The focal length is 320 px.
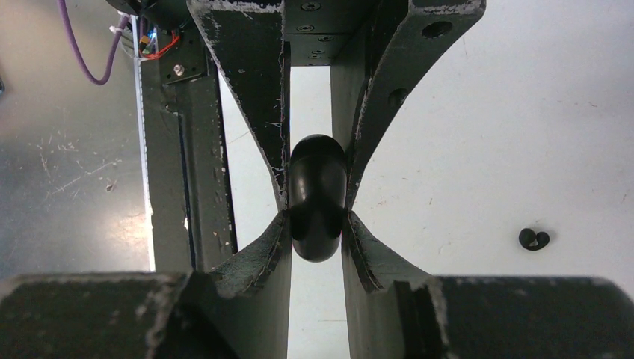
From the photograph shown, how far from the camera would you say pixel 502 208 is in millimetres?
341

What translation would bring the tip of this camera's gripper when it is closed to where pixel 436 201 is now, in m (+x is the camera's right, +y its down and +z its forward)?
(0.130, 0.006, 0.208)

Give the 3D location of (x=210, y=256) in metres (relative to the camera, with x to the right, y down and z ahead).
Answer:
(-0.142, 0.099, 0.417)

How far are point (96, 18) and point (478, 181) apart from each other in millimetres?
596

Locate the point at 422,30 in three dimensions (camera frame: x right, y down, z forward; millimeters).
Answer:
(27, -40, 85)

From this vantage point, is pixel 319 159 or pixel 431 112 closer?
pixel 319 159

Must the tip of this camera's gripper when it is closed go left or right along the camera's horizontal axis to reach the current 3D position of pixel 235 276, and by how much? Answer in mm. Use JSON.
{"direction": "left", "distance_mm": 19}

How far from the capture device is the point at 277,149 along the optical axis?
12.7cm

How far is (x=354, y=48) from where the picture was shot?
0.121m

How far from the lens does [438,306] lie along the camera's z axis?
3.8cm

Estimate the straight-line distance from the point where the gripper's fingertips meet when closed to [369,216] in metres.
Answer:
0.234

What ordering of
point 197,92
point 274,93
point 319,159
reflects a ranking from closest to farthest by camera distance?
1. point 274,93
2. point 319,159
3. point 197,92

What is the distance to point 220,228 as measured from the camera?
41.7cm

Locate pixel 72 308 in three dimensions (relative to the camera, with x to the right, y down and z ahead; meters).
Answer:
(-0.025, 0.013, 0.032)

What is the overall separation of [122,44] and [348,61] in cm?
49.1

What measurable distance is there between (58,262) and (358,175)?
544mm

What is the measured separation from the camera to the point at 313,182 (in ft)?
0.425

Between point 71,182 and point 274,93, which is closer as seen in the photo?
point 274,93

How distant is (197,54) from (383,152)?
0.287 m

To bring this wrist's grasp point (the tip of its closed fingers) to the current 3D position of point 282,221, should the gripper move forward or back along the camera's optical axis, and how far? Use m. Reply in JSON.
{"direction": "back", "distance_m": 0.025}

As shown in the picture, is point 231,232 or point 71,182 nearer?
point 231,232

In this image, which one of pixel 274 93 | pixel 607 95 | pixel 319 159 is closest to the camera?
pixel 274 93

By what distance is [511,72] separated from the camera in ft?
1.142

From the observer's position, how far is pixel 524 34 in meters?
0.348

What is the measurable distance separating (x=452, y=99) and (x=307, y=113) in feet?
0.558

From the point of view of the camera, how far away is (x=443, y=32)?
8.7cm

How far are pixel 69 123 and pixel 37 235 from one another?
0.592ft
